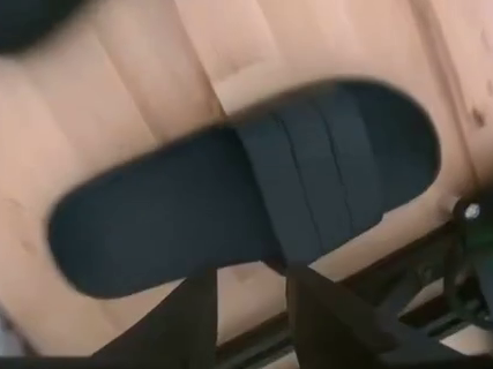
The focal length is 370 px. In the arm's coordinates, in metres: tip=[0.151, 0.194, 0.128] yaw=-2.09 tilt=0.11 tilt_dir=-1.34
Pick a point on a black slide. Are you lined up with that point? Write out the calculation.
Black slide: at (271, 186)
Where the gripper would land: (221, 181)
Error right in the picture ≈ 0.026 m
Error up in the picture ≈ 0.002 m
Picture right, in the arm's axes = (cos(yaw), sin(yaw)) = (cos(-2.09), sin(-2.09)) = (-0.496, -0.868)
Picture up, in the arm's axes = (-sin(yaw), cos(yaw)) = (0.868, -0.496)
Move = error right · picture right + error up · picture up = 0.026 · (-0.496, -0.868) + 0.002 · (0.868, -0.496) = (-0.011, -0.024) m
New position = tip + move = (0.151, 0.194) + (-0.011, -0.024) = (0.140, 0.170) m
Distance to move = √((-0.011)² + (-0.024)²) = 0.026 m
Lined up (within 0.02 m)? 0.026 ≥ 0.02, so no
